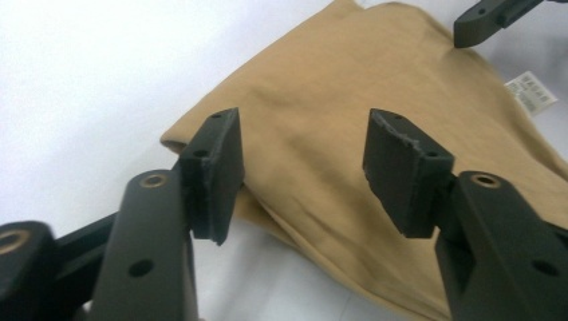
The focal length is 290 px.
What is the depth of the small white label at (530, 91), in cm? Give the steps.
True size ~ 3.3 cm
Endpoints: (518, 76), (544, 109)
Size in pixels = sqrt((544 - 518)**2 + (109 - 76)**2) = 42 px
Depth = focal length * true size / size in pixels = 290 * 3.3 / 42 = 22.8 cm
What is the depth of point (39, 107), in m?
0.17
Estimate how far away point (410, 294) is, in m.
0.12
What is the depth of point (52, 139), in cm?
16.1
